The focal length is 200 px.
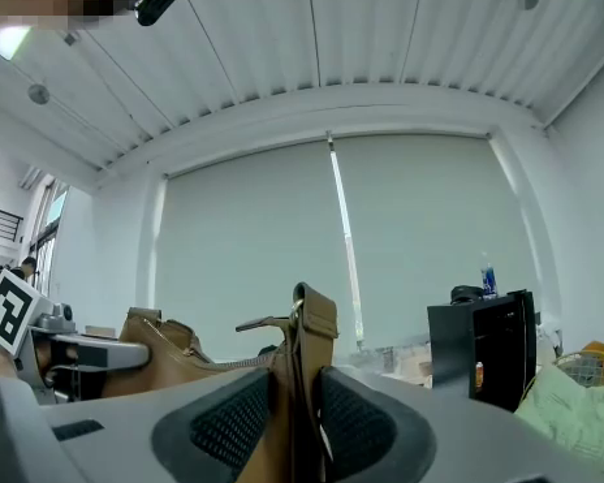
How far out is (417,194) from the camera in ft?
4.803

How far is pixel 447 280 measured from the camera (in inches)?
48.30

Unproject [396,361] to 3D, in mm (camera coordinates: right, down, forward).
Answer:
(801, 977, 1353)

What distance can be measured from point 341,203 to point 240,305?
3.636 feet

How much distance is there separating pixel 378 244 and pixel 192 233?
156.1 centimetres

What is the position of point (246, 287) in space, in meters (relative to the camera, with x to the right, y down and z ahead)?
(-0.421, 0.340, 1.417)

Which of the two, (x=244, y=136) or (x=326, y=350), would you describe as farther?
(x=244, y=136)

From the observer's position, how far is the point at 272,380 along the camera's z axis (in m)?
0.092

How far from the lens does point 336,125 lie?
1655mm

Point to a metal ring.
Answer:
[294, 310]

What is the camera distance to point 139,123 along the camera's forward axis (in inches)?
59.26

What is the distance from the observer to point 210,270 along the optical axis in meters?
1.496

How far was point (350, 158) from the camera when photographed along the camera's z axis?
1.646 metres

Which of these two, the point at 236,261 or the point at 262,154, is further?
the point at 262,154

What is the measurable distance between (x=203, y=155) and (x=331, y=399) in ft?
7.167

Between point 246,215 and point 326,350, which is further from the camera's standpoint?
point 246,215

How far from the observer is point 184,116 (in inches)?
63.84

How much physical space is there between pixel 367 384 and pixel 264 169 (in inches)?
71.99
